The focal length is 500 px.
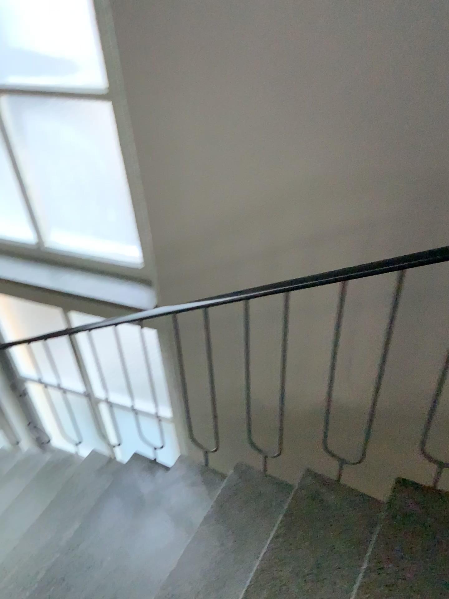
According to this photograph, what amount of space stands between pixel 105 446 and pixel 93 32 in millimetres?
2162

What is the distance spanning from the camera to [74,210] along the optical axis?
97.4 inches

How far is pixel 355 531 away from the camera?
1.64 m

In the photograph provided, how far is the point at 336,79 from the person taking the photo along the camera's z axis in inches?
55.8

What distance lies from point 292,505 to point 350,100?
1.34 metres

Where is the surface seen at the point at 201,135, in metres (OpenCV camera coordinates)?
(-0.08, -0.53, 1.69)

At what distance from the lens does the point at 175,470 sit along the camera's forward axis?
7.68ft

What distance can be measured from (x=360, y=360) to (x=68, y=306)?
158cm

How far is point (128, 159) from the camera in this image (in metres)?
1.96

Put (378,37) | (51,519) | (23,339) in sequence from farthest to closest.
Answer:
(23,339), (51,519), (378,37)

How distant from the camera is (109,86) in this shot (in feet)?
6.07

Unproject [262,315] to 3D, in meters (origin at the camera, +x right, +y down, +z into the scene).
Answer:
(0.16, 0.10, 2.10)

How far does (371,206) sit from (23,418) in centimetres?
322

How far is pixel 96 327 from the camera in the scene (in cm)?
231

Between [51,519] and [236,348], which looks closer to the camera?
[236,348]

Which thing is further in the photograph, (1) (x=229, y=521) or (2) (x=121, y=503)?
(2) (x=121, y=503)

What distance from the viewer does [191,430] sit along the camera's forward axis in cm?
269

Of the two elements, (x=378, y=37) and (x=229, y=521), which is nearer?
(x=378, y=37)

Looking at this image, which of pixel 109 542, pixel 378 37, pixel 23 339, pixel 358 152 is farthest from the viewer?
pixel 23 339

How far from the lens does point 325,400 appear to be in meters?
2.26

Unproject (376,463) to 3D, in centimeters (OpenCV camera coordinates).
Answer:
(73, 81, 237)

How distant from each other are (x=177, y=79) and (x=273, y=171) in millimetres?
423

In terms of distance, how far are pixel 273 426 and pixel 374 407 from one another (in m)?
0.55
